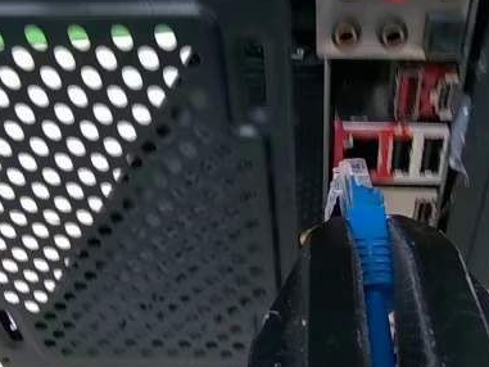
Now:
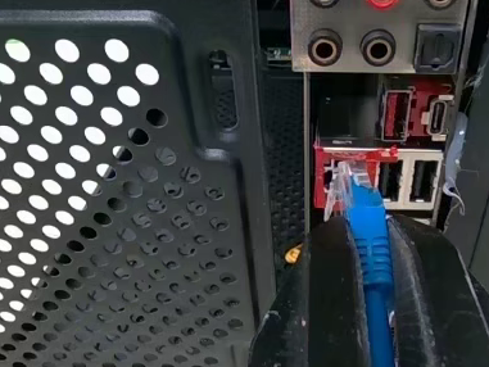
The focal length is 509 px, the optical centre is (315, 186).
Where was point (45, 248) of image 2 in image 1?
[90, 220]
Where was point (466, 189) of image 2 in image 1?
[470, 162]
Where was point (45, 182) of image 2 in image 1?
[94, 159]
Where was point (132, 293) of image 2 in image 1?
[166, 263]
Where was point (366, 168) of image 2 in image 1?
[381, 144]
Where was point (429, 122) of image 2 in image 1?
[437, 102]
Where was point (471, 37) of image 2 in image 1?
[474, 26]
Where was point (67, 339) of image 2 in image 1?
[104, 308]
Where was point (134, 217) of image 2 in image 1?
[172, 191]
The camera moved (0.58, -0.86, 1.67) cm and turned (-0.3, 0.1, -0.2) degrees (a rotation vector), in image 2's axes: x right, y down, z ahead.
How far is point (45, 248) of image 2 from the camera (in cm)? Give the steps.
Match in image 1: (90, 220)
Lens distortion: small
With the camera's turn undone = (90, 220) rotated by (0.3, -0.1, 0.2) degrees = (89, 217)
Disparity in x = 89 - 45 = 44 px
Pixels from centre = 89 - 315 = -226 px
Depth = (focal length * move right - pixels from centre * move ahead) / disparity = (509 * 0.58 - (-226) * 1.67) / 44 = (295.22 - (-377.42)) / 44 = 672.64 / 44 = 15.3 cm
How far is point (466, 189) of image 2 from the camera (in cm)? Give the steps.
Match in image 1: (470, 162)
Lens distortion: small
With the camera's turn undone = (470, 162) rotated by (0.3, -0.1, 0.2) degrees = (469, 160)
Disparity in y = 160 - 189 = -29 px
Pixels from centre = 160 - 186 = -26 px
Depth = (focal length * move down - pixels from centre * move ahead) / disparity = (509 * (-0.86) - (-26) * 1.67) / (-29) = (-437.74 - (-43.42)) / (-29) = -394.32 / (-29) = 13.6 cm
